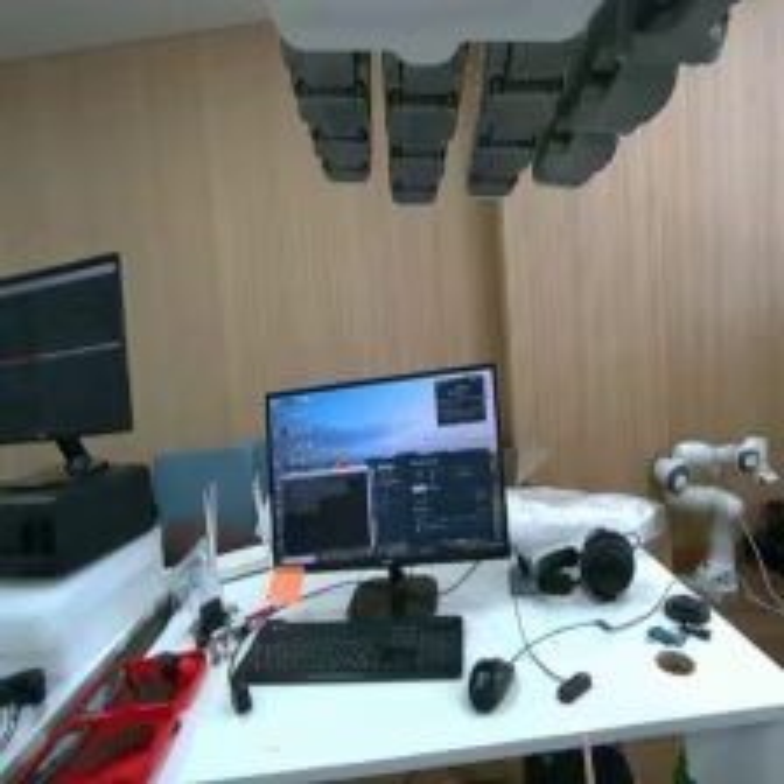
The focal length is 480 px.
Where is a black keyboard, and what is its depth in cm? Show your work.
Pixel: (358, 649)
Endpoints: (249, 653), (459, 648)
Apparent span = √((459 - 249)² + (653 - 648)²) = 210 px
True span ≈ 42.4 cm
Distance from the camera = focal length · true span / apparent span = 480 · 42.4 / 210 = 96.9 cm
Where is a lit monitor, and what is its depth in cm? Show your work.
Pixel: (386, 474)
Endpoints: (274, 502), (502, 487)
Apparent span = √((502 - 274)² + (502 - 487)²) = 228 px
True span ≈ 52.1 cm
Distance from the camera = focal length · true span / apparent span = 480 · 52.1 / 228 = 109.7 cm
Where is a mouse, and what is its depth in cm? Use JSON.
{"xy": [491, 684], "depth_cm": 78.1}
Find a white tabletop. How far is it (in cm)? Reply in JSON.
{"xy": [596, 698], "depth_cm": 76.4}
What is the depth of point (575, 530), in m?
1.113
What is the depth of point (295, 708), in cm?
83.0
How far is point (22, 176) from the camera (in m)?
2.803
